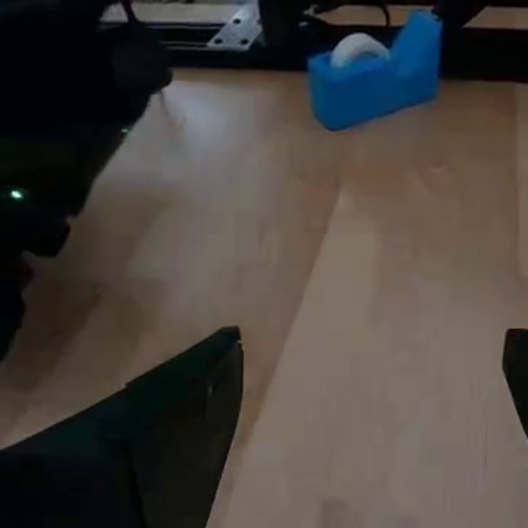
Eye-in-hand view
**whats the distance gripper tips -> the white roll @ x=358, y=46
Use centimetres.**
35.8 centimetres

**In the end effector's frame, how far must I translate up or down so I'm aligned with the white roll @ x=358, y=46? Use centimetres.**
up by 9.6 centimetres

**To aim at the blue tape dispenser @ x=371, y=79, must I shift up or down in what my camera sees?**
up

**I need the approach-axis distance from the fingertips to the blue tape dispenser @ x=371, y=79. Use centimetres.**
34.0 centimetres

